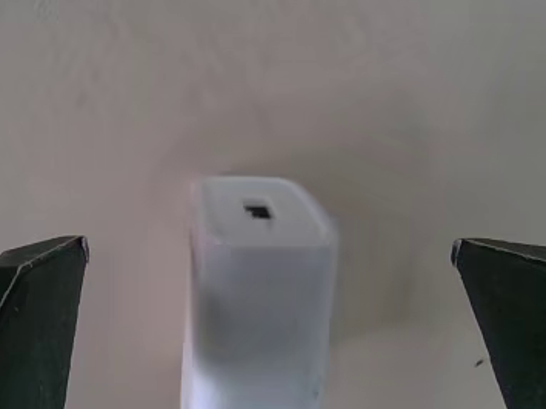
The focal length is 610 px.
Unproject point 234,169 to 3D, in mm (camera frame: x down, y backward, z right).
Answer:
(-7, -126, -8)

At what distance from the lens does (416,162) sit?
0.441 ft

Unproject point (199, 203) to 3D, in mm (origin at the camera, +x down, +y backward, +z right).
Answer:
(0, -101, -12)

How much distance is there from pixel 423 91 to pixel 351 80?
1.6cm

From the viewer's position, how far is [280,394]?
104mm

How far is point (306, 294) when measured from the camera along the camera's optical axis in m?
0.096

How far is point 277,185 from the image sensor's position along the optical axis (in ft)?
0.344

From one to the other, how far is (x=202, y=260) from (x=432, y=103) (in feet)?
0.216

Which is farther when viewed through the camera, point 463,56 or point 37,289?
point 463,56

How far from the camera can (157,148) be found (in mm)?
121

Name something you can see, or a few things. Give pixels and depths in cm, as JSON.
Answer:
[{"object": "white charger", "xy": [260, 326], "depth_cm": 9.7}]

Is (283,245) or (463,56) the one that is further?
(463,56)

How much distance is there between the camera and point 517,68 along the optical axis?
0.133 metres

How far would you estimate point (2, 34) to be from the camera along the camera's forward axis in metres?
0.109

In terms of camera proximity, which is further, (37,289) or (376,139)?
(376,139)

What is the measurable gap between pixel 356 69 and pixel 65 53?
0.058m

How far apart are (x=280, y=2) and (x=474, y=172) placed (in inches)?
2.24

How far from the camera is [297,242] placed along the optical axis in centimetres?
9.3
